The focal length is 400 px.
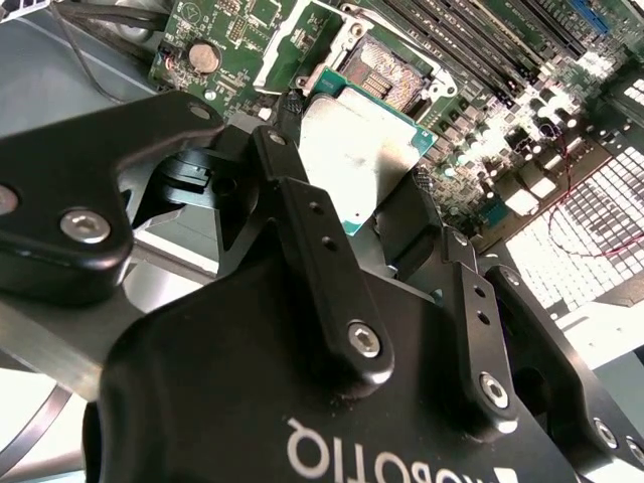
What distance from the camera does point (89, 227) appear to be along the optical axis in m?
0.07

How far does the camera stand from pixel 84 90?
0.25 meters

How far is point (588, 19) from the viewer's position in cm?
25.5

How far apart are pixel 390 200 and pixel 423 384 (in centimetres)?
9.8

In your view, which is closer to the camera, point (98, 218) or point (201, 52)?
point (98, 218)

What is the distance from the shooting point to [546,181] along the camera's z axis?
31.1 cm

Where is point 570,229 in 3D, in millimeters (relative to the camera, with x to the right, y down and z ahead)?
(185, -8, 291)

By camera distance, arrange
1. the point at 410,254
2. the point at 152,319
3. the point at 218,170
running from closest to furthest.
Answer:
the point at 152,319 < the point at 218,170 < the point at 410,254

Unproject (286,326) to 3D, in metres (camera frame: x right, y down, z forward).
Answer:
(-0.006, 0.016, 0.075)

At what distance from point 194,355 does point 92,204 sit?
3.2 centimetres

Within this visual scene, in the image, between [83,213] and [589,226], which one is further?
[589,226]

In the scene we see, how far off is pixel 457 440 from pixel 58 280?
7.4 cm

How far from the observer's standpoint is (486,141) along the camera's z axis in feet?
1.04

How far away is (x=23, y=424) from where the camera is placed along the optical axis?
0.856 feet

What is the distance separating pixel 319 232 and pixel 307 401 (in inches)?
1.44

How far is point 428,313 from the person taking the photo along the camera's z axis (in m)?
0.10

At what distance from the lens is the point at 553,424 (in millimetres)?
97

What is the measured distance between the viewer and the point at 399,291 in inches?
3.93

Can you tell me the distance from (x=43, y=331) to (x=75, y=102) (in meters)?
0.23

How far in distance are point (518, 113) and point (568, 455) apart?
27.5 centimetres

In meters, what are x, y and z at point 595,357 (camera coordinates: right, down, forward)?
(0.380, 0.162, 0.544)

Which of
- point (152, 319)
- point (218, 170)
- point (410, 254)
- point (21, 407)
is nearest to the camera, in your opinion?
point (152, 319)

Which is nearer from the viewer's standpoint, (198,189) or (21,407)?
(198,189)
